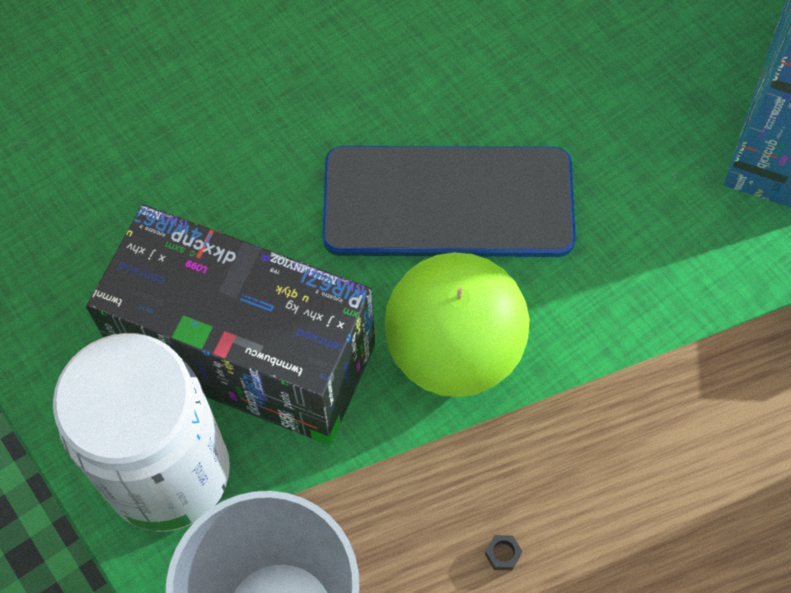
1. Tell me the distance from the camera to point 226,225.
[a] 1585 millimetres
[b] 721 millimetres
[c] 149 millimetres
[d] 328 millimetres
b
2. Tell me the distance from the camera to the jar seen at 142,431.
[a] 546 millimetres
[b] 962 millimetres
[c] 1692 millimetres
[d] 2979 millimetres
a
3. Tell me the distance from the camera to the phone seen at 448,201.
[a] 717 millimetres
[b] 352 millimetres
[c] 1459 millimetres
[d] 2969 millimetres
a
